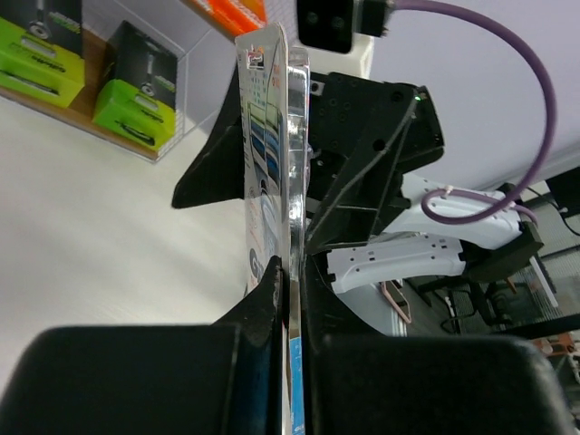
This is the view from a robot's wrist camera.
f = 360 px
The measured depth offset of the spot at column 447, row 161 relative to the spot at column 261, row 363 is 757 mm.
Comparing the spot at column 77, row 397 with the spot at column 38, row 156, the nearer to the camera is the spot at column 77, row 397.
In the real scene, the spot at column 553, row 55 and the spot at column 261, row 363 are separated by 800 mm, point to point.
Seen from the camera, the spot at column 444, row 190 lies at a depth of 414 mm.
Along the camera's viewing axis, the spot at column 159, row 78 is 553 mm out.
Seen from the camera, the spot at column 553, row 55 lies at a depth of 622 mm.
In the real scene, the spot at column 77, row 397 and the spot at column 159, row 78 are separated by 605 mm, point to point.
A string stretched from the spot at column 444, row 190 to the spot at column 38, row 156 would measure 488 mm.
